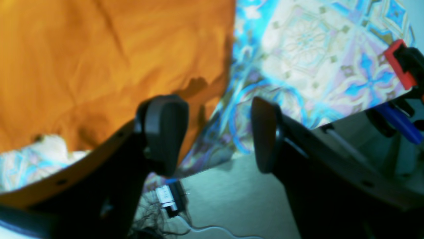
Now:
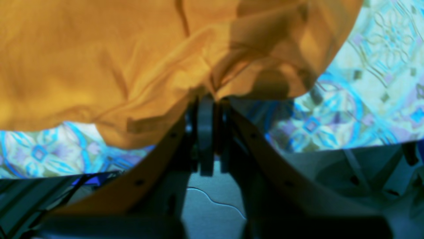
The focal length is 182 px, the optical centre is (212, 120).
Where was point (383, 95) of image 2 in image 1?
[313, 83]
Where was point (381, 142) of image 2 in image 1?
[327, 121]
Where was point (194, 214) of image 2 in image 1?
out of view
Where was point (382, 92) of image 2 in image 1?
[312, 81]
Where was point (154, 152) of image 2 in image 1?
on the gripper
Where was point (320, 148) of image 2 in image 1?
hidden
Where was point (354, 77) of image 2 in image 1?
[286, 77]
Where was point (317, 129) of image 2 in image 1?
hidden
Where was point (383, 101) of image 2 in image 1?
[315, 88]
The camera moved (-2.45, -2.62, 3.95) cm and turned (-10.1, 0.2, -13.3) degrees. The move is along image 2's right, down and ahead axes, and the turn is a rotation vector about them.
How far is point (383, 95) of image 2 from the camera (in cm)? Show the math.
In image 1: (313, 83)
Lens distortion: small
Corrected for the turn = (313, 83) rotated by (10.1, -0.2, 13.3) degrees = (326, 74)
Disparity in x = 326 - 383 = -57 px
Pixels from centre = 326 - 212 = 114 px
Depth = (focal length × move right - pixels from centre × move ahead) / disparity = (182 × (-2.45) - 114 × 3.95) / (-57) = (-445.9 - 450.3) / (-57) = -896.2 / (-57) = 15.7 cm
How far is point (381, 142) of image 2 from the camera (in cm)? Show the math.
In image 1: (327, 121)
Lens distortion: small
Corrected for the turn = (327, 121) rotated by (10.1, -0.2, 13.3) degrees = (327, 116)
Disparity in x = 327 - 381 = -54 px
Pixels from centre = 327 - 212 = 115 px
Depth = (focal length × move right - pixels from centre × move ahead) / disparity = (182 × (-2.45) - 115 × 3.95) / (-54) = (-445.9 - 454.25) / (-54) = -900.15 / (-54) = 16.7 cm
